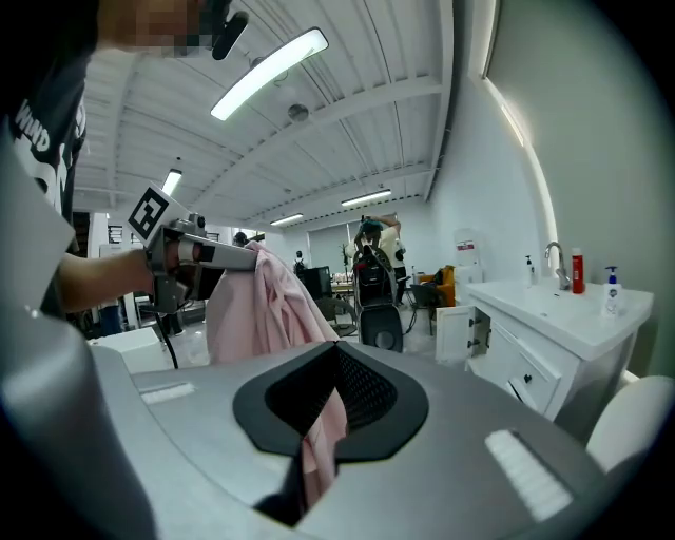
### How far back from the surface at (361, 301) is the surface at (394, 181) along the optical axis, in meters? Just the number.
2.2

### Find the distance between the surface at (423, 182) and the camera. Measure in meters. Just the number.
3.4

### How far from the camera would you say the surface at (422, 245) is, in meters? Just the number.
4.1

### i need the depth for the surface at (243, 208)
Measure in meters. Just the number.
3.7

### The surface at (281, 145) — depth, in meters? Just the number.
1.7

### The surface at (408, 306) is how far from the camera, in meters? Just the number.
3.0

### What distance is there between the surface at (394, 181) and the surface at (281, 145), in meters? Just the number.
2.7

